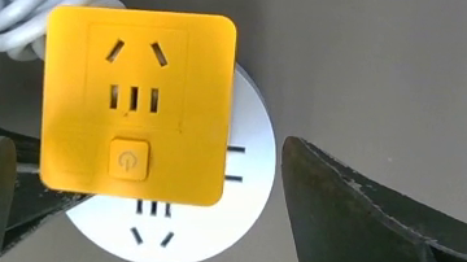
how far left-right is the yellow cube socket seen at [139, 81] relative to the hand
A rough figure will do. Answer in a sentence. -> Compared with the fingertips, the yellow cube socket seen at [139, 81] sits off to the side by 3 mm left.
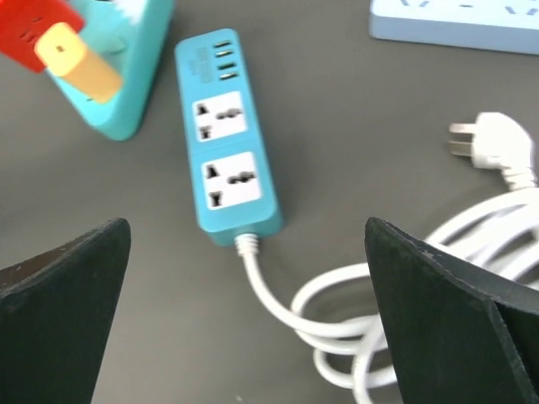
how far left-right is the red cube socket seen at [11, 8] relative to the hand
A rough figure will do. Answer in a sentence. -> Compared with the fingertips, the red cube socket seen at [11, 8] sits off to the side by 167 mm left.
